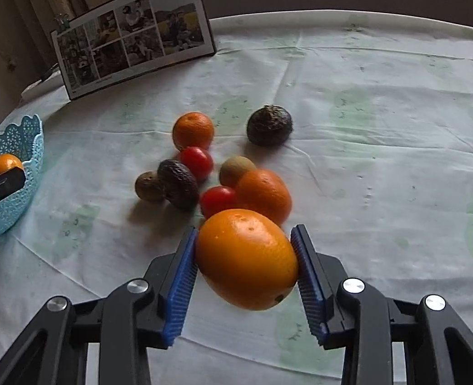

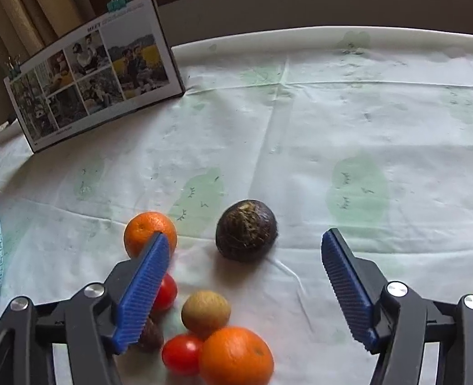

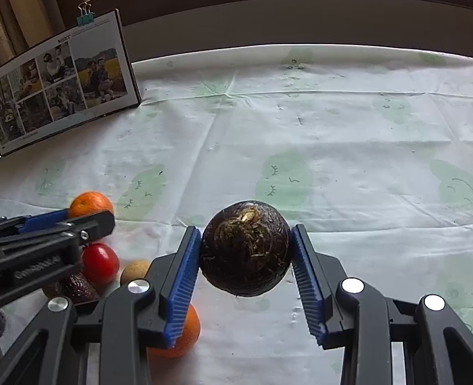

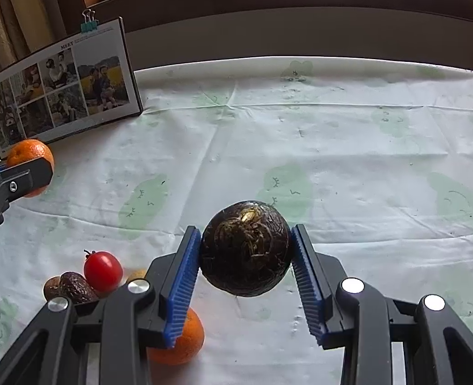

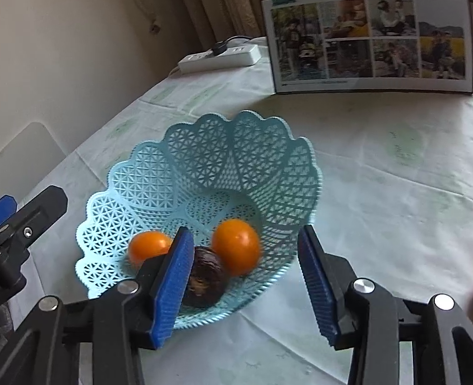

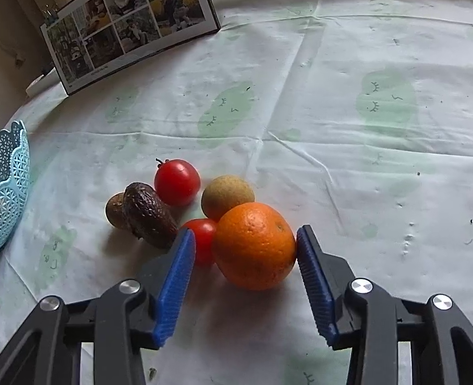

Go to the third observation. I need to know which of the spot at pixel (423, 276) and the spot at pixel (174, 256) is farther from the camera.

Looking at the spot at pixel (423, 276) and the spot at pixel (174, 256), the one further back is the spot at pixel (423, 276).

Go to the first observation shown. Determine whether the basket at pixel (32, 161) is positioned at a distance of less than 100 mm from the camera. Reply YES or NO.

NO

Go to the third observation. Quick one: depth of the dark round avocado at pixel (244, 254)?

As far as I can tell, the dark round avocado at pixel (244, 254) is 105 mm from the camera.

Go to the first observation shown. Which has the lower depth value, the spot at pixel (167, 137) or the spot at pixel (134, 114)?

Out of the spot at pixel (167, 137) and the spot at pixel (134, 114), closest to the camera is the spot at pixel (167, 137).

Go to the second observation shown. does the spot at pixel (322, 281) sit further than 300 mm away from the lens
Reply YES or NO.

NO

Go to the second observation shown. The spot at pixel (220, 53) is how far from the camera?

The spot at pixel (220, 53) has a depth from the camera of 359 mm.

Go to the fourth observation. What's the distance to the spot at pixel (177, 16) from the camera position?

The spot at pixel (177, 16) appears at a camera distance of 605 mm.

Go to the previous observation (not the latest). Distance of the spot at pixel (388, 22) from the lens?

The spot at pixel (388, 22) lies at roughly 263 mm from the camera.

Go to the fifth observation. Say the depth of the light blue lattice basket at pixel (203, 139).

Relative to the camera, the light blue lattice basket at pixel (203, 139) sits at a depth of 292 mm.

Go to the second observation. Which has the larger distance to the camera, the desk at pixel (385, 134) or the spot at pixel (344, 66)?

Ranking the desk at pixel (385, 134) and the spot at pixel (344, 66) by depth, the farther comes out as the spot at pixel (344, 66).

